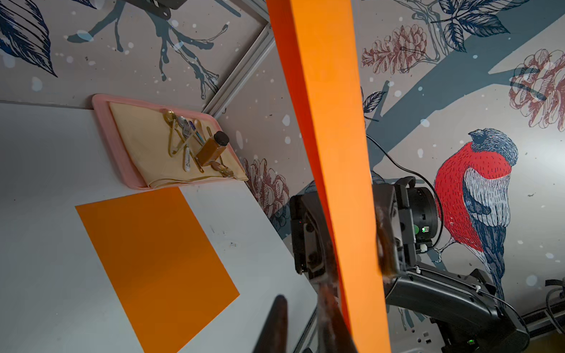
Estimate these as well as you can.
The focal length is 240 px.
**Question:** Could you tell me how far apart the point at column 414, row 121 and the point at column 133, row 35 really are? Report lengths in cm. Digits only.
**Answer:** 72.0

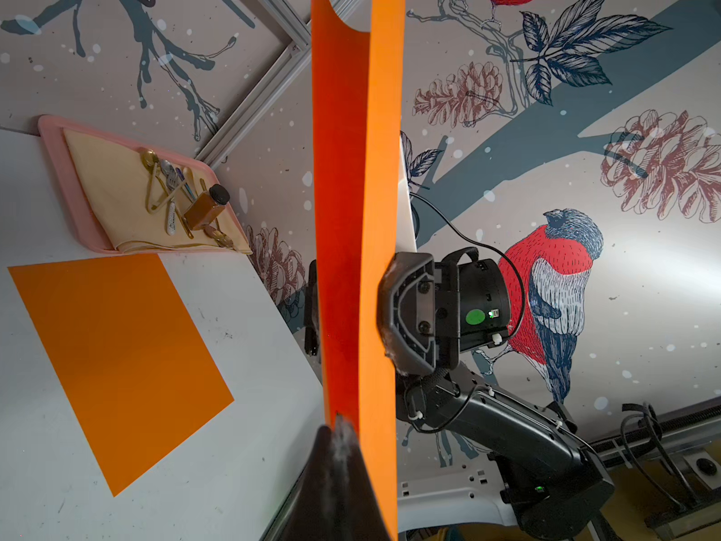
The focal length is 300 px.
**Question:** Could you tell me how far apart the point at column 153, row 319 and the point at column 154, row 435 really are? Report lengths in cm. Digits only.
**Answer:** 16.7

